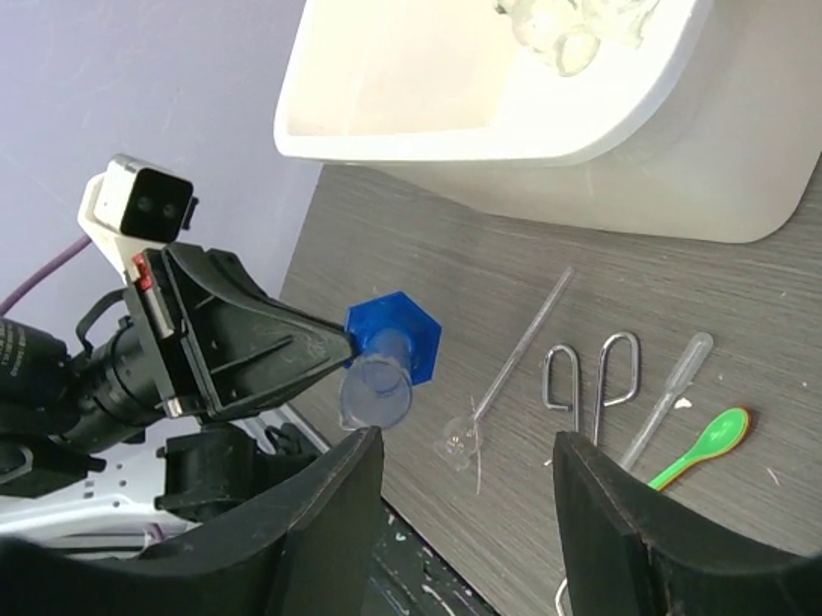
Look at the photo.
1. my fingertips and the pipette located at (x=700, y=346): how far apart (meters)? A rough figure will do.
about 0.24 m
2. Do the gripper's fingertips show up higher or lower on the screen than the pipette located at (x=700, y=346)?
lower
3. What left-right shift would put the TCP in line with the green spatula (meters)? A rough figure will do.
0.14 m right
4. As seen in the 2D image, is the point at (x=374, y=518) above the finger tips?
no
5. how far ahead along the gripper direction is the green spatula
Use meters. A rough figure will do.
about 0.10 m
